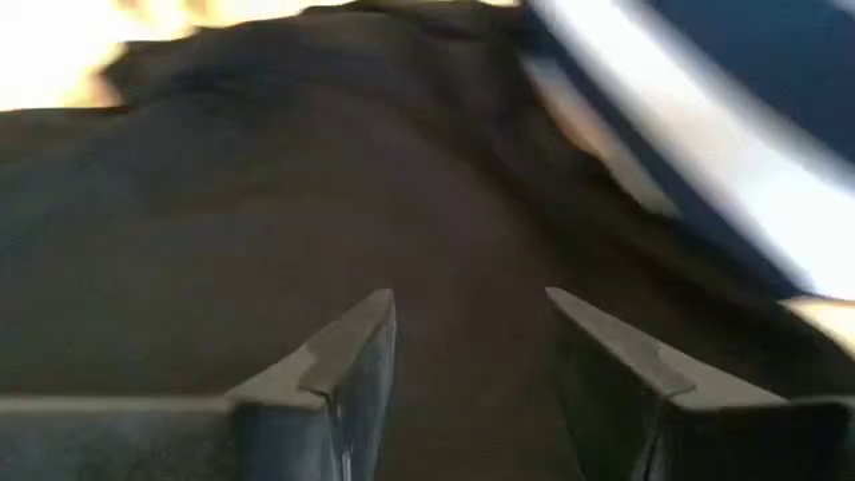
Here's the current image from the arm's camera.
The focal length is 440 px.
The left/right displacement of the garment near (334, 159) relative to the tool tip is 3 inches left.
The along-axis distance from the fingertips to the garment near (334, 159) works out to 9 inches.
